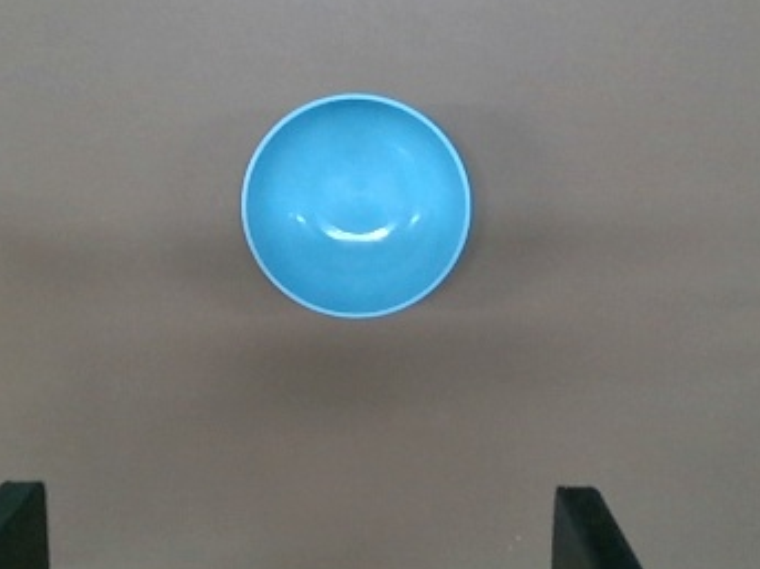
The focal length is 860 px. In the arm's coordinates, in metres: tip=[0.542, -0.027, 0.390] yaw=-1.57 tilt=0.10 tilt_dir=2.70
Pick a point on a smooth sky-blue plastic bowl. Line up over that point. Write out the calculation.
Smooth sky-blue plastic bowl: pixel (355, 187)
Where the gripper would land: (368, 170)
Error right in the image: about -0.008 m
Error up in the image: about -0.010 m
Image right, in the arm's axes = (cos(yaw), sin(yaw)) = (cos(-1.57), sin(-1.57)) = (0.001, -1.000)
Image up, in the arm's axes = (-sin(yaw), cos(yaw)) = (1.000, 0.001)
Move = error right * image right + error up * image up = -0.008 * (0.001, -1.000) + (-0.010) * (1.000, 0.001) = (-0.010, 0.008) m
Target = tip + move = (0.542, -0.027) + (-0.010, 0.008) = (0.532, -0.019) m
Distance to move = sqrt((-0.010)^2 + 0.008^2) = 0.013 m
Lined up already (within 0.02 m)? 0.013 < 0.02, so yes
